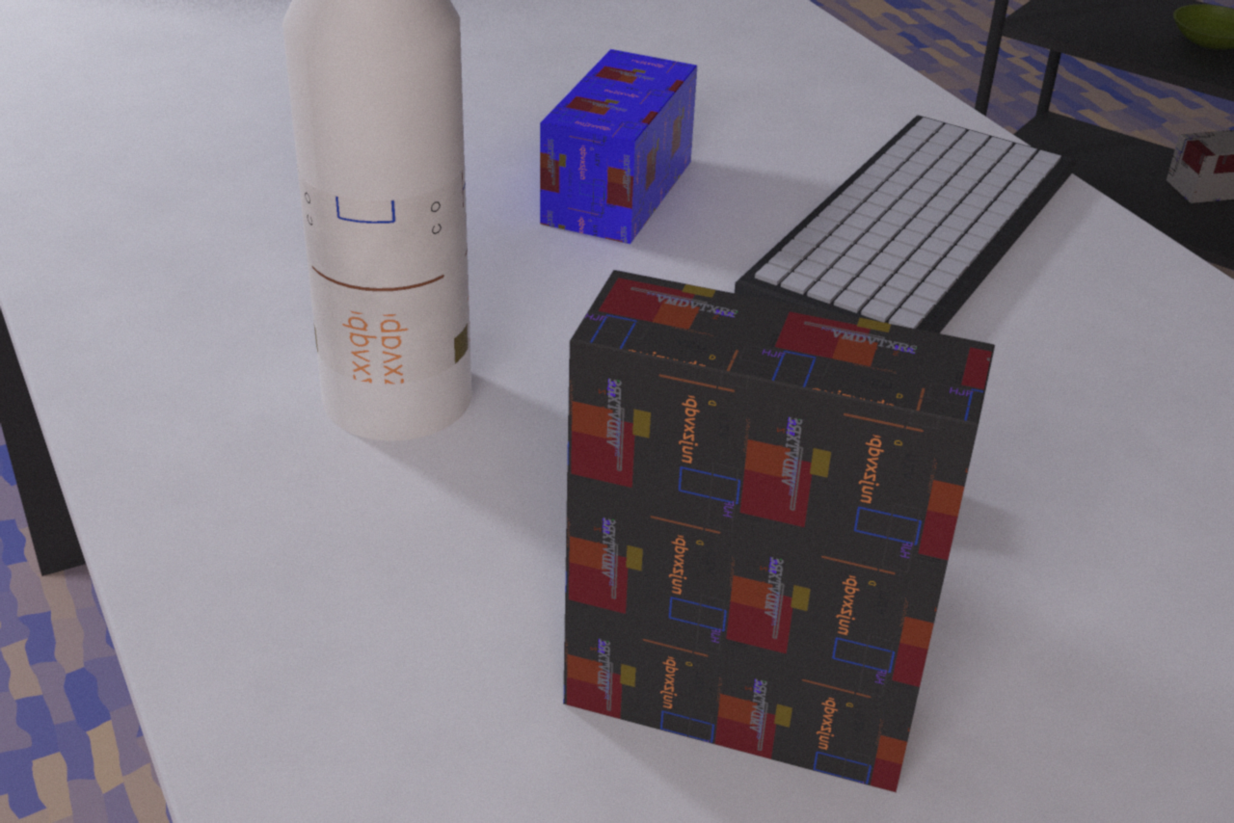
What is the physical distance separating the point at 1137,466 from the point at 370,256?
0.447 metres

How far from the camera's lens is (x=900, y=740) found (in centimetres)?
64.9

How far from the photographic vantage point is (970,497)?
83.5 cm

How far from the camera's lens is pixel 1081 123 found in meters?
2.348

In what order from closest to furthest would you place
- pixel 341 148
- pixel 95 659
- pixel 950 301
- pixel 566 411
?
pixel 341 148
pixel 566 411
pixel 950 301
pixel 95 659

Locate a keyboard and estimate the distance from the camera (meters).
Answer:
[912, 227], 1.038 meters

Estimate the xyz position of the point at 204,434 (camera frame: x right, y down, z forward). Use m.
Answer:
(-0.235, 0.013, 0.858)

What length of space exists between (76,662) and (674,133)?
3.372 ft

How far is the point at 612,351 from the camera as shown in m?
0.577

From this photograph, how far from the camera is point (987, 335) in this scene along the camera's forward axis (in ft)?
3.166

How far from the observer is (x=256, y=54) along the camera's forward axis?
50.00 inches

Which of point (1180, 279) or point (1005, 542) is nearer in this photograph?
point (1005, 542)

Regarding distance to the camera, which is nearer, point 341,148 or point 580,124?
point 341,148

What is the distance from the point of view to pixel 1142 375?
0.936 m

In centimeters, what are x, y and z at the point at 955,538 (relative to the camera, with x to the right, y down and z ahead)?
(18.2, 6.8, 80.8)

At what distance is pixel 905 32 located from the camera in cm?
322.8

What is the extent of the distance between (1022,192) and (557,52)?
0.428 m

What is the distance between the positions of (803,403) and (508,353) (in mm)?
395
